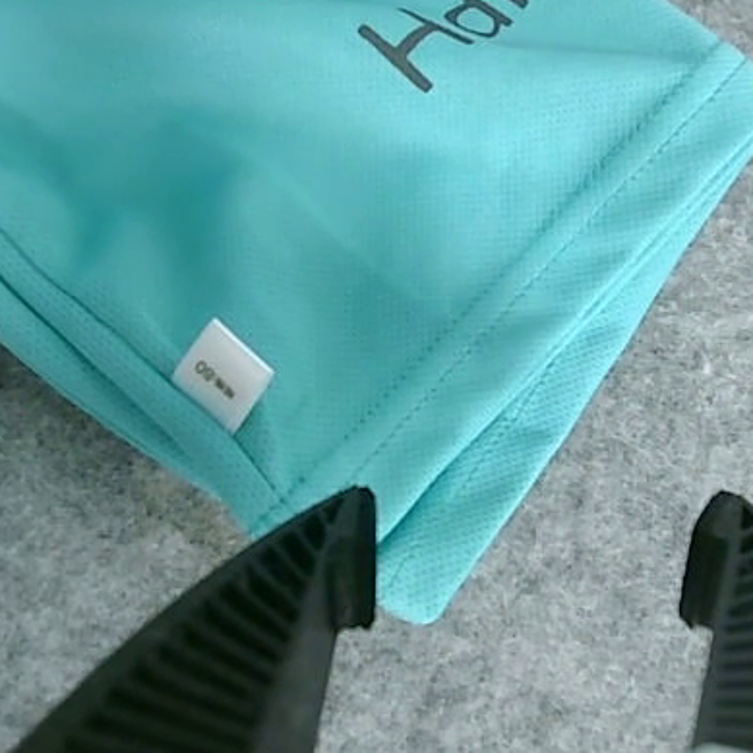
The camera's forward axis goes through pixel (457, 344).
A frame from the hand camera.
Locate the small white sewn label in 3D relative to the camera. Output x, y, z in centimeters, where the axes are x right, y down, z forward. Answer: (-4.5, 0.5, 16.6)
